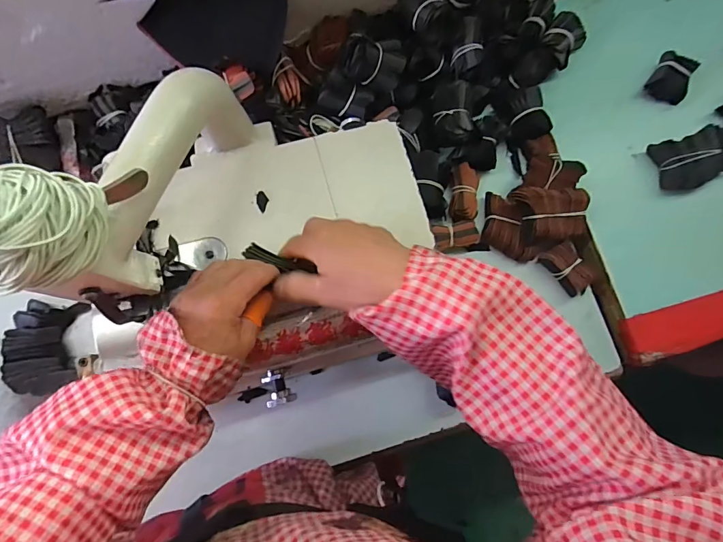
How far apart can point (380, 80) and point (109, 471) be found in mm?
494

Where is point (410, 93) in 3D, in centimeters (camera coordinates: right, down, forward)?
(6.7, -24.3, 56.7)

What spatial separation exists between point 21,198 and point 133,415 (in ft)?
0.475

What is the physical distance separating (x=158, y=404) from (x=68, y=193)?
15.2 centimetres

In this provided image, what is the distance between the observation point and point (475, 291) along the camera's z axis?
280 millimetres

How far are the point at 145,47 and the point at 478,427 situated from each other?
559mm

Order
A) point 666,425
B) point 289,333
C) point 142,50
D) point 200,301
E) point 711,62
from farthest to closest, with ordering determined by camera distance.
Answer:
point 666,425 → point 711,62 → point 142,50 → point 289,333 → point 200,301

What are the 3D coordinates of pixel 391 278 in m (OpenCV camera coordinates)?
(0.021, 0.006, 0.295)

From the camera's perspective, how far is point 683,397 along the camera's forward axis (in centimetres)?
117.4

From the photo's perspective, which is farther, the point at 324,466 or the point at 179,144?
the point at 324,466

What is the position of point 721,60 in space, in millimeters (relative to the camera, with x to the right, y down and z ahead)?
(510, -299, 586)

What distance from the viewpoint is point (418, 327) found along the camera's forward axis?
0.283m

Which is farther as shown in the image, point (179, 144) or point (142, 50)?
point (142, 50)

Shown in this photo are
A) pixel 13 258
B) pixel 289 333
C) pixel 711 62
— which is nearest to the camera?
pixel 13 258

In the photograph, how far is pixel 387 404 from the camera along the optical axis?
52.9cm

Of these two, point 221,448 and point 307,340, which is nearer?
point 307,340

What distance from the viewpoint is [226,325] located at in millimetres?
317

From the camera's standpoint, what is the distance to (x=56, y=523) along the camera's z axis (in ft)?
0.795

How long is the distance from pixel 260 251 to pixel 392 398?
265 mm

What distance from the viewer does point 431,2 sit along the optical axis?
1.644 feet

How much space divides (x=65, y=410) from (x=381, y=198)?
312 mm

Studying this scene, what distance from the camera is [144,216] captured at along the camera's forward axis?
310 mm

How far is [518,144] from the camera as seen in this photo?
577mm
